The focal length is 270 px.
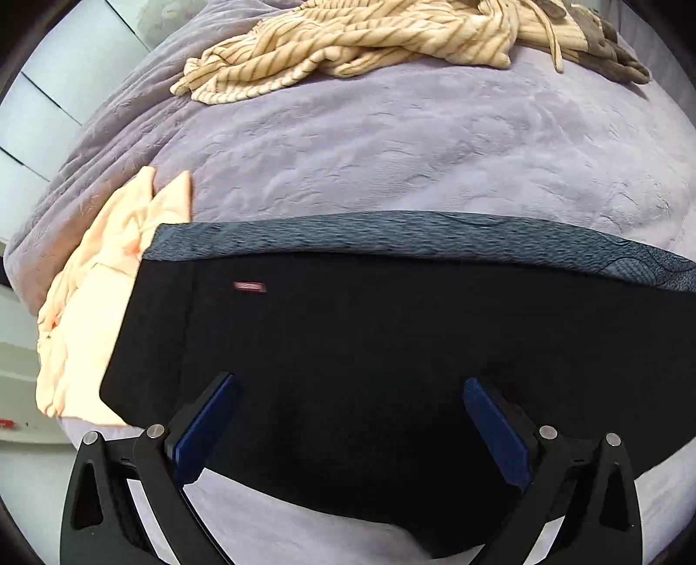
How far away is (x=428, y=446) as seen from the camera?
101 mm

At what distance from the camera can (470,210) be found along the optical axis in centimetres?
17.3

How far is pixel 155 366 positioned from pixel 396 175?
0.757 ft

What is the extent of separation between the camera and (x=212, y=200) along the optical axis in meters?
0.233

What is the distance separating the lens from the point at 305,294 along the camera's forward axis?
0.483 ft

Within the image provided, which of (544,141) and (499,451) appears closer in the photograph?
(499,451)

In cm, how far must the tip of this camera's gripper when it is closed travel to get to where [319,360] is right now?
1.5

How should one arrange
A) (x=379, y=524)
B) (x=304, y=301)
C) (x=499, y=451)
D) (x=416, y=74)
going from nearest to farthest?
(x=499, y=451) < (x=379, y=524) < (x=304, y=301) < (x=416, y=74)

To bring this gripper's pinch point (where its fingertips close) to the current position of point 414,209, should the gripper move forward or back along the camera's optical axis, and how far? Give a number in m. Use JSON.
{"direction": "forward", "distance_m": 0.054}

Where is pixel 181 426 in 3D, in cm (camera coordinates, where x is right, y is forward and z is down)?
(-5.4, 6.7, 4.3)

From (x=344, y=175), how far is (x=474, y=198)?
0.343 ft

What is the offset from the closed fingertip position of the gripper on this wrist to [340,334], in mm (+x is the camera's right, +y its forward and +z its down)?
(-4, 4, -15)

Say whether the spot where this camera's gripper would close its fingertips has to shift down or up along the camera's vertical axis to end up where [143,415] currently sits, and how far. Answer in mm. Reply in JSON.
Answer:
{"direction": "down", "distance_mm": 52}

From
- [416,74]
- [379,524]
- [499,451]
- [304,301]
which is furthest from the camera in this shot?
[416,74]

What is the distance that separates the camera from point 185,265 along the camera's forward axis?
0.582ft

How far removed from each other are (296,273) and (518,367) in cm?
13.0

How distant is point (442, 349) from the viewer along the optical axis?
0.399ft

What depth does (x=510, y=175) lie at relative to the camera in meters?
0.169

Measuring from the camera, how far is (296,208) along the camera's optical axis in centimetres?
20.9

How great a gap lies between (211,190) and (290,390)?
0.220m

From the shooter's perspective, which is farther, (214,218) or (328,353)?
(214,218)

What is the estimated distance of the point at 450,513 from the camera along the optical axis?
0.288 ft

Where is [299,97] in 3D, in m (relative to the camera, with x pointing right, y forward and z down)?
(-0.056, 0.244, -0.227)

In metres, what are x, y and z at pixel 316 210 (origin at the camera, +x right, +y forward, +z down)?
(-0.026, 0.204, -0.067)

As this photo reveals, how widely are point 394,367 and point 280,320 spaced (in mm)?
66

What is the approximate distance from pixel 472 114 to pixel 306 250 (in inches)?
8.04

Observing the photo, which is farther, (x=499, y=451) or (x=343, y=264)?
(x=343, y=264)
